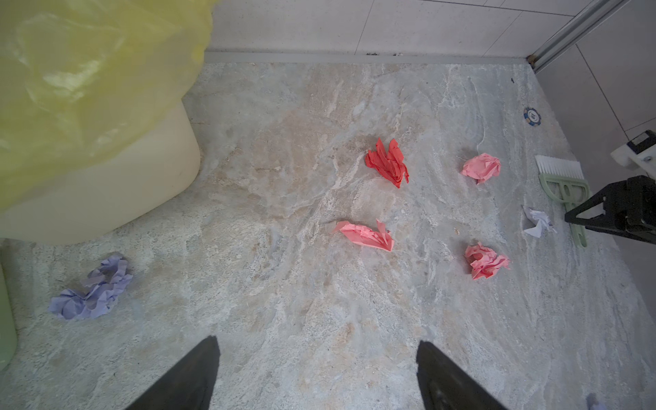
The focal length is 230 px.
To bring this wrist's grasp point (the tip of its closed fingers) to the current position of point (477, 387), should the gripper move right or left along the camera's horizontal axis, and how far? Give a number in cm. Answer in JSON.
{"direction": "right", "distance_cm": 5.2}

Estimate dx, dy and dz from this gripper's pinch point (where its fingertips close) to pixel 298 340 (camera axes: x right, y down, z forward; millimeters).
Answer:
(-21, 83, 176)

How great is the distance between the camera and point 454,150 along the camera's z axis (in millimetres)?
397

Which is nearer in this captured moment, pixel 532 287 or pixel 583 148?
pixel 532 287

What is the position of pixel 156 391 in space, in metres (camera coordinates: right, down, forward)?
(-0.050, 0.050, 0.071)

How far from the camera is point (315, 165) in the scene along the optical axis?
0.33m

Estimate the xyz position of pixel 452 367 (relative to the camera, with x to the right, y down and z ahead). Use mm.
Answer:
(48, 49, 80)

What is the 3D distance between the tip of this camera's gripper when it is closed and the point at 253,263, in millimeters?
203

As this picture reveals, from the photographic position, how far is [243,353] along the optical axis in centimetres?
25.5

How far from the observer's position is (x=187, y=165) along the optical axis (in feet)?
0.81

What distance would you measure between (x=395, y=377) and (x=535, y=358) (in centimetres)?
22.4

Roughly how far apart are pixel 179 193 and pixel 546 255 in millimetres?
567

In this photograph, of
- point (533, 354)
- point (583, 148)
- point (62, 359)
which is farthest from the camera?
point (583, 148)

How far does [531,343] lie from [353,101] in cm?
43.5

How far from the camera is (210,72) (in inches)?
13.20

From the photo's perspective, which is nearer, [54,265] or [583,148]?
[54,265]

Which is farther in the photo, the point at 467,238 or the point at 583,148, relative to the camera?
the point at 583,148

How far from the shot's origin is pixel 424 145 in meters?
0.39

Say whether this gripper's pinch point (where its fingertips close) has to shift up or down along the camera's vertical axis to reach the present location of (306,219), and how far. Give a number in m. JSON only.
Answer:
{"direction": "up", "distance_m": 0.050}

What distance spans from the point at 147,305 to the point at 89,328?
5.4cm

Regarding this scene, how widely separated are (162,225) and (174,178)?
66mm

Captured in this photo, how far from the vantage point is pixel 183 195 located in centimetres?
28.4

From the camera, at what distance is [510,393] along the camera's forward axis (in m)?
0.31

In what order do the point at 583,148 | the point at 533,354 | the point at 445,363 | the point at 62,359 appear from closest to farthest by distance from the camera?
the point at 445,363
the point at 62,359
the point at 533,354
the point at 583,148

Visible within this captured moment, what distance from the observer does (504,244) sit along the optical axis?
368 mm

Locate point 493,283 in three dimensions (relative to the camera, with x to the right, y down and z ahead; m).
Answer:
(0.267, 0.091, 0.345)

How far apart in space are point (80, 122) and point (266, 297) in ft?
0.72
